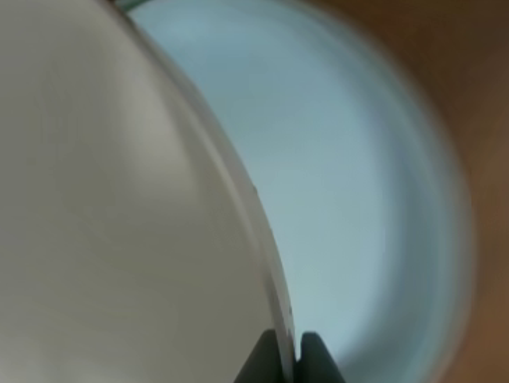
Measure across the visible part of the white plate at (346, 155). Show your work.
Physical size ≈ 8.2 cm
Edge pixels: (267, 212), (433, 125)
Size in pixels = √((433 - 267)² + (212 - 125)²) = 187 px
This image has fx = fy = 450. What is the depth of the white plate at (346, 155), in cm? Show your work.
Distance from the camera = focal length · physical size / size in pixels = 450 · 8.2 / 187 = 19.7 cm
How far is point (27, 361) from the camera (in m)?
0.149
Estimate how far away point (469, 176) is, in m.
0.185
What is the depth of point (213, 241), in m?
0.117
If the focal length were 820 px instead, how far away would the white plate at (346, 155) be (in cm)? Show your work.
Distance from the camera = focal length · physical size / size in pixels = 820 · 8.2 / 187 = 36.0 cm
